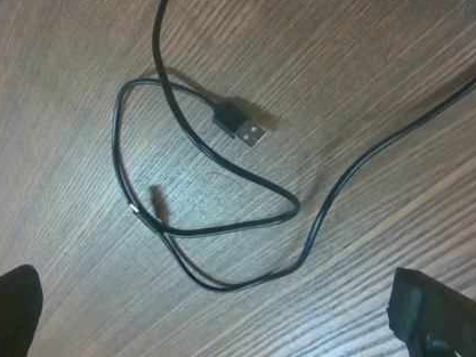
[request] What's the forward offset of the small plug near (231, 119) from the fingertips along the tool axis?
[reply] That'd be 0.114 m.
